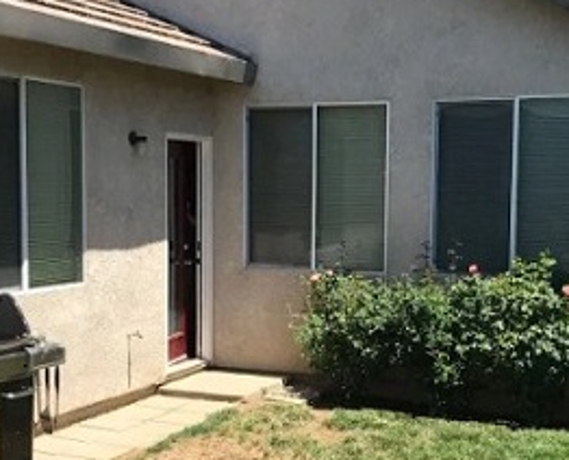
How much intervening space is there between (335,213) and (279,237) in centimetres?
69

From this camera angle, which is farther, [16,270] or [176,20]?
[176,20]

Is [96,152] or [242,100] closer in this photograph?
[96,152]

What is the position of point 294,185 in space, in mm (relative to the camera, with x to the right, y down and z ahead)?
(101, -454, 10690)

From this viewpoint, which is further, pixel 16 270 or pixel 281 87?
pixel 281 87

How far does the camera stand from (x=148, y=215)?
32.5 feet

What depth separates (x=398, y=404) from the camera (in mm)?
9842

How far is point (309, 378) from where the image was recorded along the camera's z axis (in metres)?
10.6

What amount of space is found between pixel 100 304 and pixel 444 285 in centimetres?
325

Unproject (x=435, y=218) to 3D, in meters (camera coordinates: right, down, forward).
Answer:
(1.46, -0.11, 10.00)

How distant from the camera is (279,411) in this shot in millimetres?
9228

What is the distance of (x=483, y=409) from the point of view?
31.3 ft

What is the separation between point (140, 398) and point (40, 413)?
4.86 ft

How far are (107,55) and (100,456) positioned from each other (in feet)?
10.7

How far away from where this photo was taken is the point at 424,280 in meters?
9.90

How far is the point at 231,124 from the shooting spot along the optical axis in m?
10.9

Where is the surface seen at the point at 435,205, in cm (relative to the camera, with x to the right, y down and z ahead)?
(146, -24, 999)

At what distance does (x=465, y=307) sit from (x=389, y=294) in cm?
77

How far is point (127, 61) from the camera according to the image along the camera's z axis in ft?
31.2

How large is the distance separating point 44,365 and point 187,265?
13.2 feet

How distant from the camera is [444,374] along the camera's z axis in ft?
29.8
